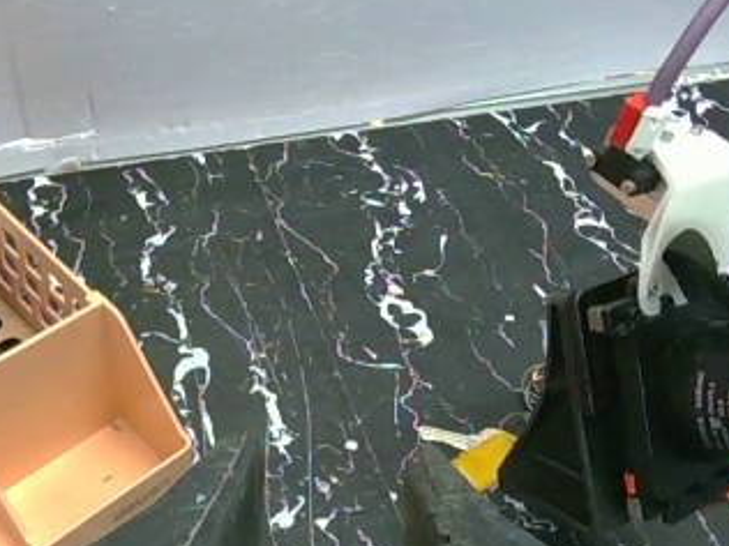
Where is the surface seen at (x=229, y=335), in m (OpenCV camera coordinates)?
(-0.077, 0.036, 0.513)

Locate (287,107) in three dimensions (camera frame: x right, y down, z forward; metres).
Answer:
(-0.056, -0.119, 0.662)

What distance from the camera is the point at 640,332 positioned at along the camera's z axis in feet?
1.095

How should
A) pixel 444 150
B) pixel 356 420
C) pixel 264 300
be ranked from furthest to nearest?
pixel 444 150
pixel 264 300
pixel 356 420

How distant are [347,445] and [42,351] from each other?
16.3 centimetres

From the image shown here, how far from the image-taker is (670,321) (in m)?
0.337

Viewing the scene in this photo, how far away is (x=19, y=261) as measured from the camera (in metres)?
0.450

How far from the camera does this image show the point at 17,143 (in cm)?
60.2

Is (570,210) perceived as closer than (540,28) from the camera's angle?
Yes

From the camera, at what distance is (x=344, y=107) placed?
67.1 cm

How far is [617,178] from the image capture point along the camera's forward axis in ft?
1.161

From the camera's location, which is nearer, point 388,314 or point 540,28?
point 388,314

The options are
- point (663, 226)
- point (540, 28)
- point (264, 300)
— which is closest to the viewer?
point (663, 226)

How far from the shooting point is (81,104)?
60.5cm

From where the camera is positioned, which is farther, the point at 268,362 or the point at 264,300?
the point at 264,300

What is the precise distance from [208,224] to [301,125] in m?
0.121

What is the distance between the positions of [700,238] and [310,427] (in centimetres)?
22.5

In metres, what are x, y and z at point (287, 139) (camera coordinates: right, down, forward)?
(-0.055, -0.093, 0.647)

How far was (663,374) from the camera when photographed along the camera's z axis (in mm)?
338

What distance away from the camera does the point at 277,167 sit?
625mm

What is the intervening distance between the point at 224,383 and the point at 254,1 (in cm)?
26.4

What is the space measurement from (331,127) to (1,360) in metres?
0.344

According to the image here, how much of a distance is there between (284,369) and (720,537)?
243 mm
